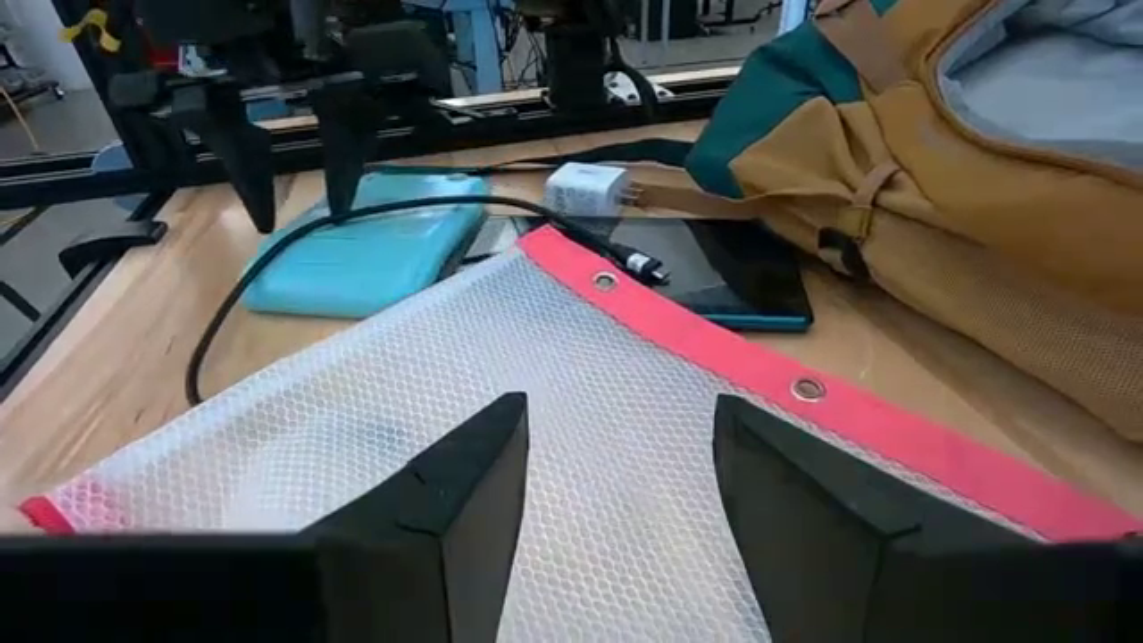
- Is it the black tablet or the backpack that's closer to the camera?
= backpack
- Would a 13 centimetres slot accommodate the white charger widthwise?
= Yes.
